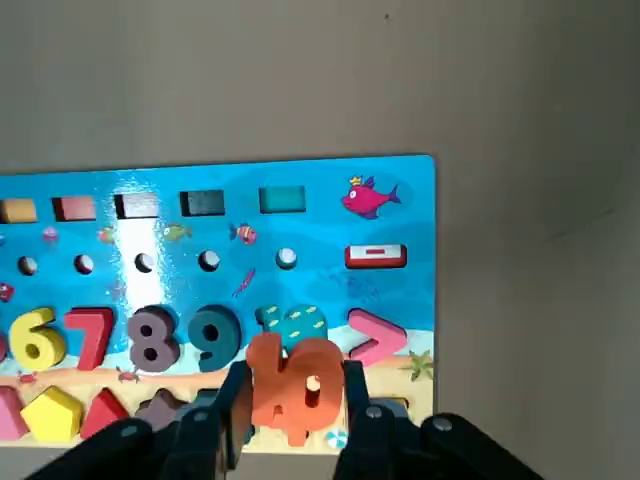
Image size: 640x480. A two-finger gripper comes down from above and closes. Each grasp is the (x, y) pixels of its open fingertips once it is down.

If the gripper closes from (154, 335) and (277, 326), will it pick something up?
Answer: No

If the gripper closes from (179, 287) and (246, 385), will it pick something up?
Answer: Yes

